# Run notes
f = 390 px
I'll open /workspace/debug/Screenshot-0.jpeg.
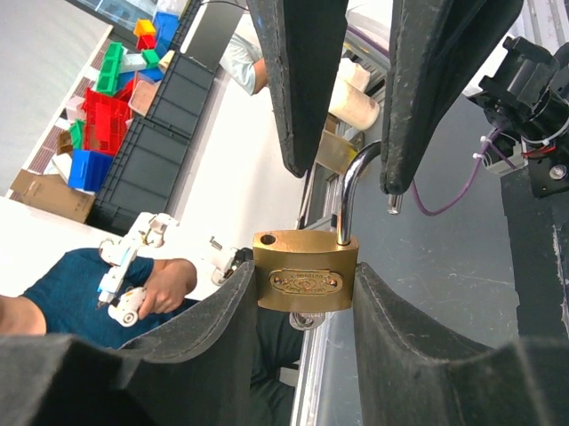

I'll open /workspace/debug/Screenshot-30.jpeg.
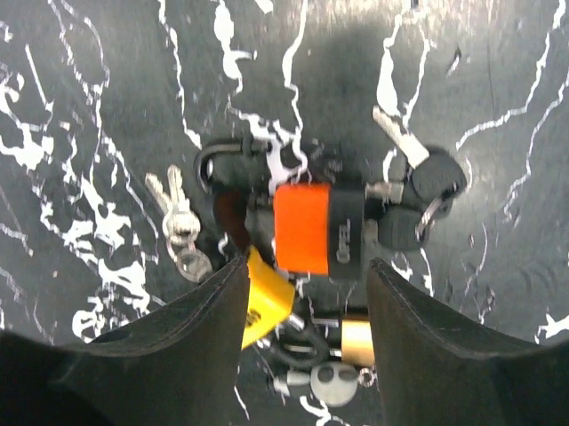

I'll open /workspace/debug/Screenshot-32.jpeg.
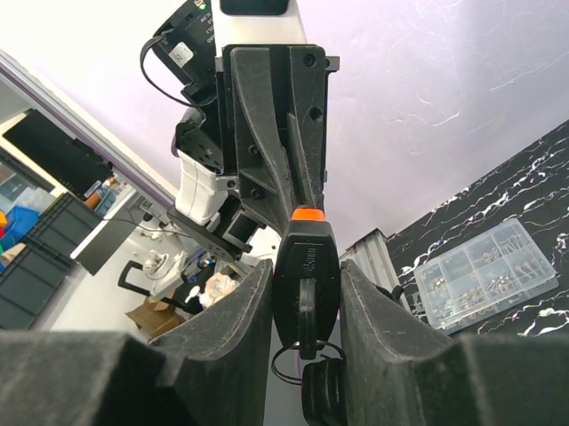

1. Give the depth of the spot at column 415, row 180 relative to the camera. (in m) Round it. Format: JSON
{"value_m": 0.86}
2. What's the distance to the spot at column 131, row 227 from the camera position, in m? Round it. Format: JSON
{"value_m": 1.10}
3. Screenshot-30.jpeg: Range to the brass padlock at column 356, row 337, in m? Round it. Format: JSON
{"value_m": 0.20}
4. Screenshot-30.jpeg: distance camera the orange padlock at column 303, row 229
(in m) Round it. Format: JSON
{"value_m": 0.17}
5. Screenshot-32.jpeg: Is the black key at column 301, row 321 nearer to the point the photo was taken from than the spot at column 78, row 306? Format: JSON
{"value": true}
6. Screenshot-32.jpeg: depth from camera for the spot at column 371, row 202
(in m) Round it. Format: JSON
{"value_m": 0.89}
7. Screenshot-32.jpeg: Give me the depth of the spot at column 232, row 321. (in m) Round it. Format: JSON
{"value_m": 0.09}
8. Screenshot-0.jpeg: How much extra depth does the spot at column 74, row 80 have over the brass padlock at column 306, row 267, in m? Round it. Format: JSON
{"value_m": 2.30}
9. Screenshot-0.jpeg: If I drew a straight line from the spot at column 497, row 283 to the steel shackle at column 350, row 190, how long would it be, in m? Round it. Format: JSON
{"value_m": 0.43}
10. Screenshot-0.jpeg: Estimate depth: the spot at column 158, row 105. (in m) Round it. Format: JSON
{"value_m": 2.39}
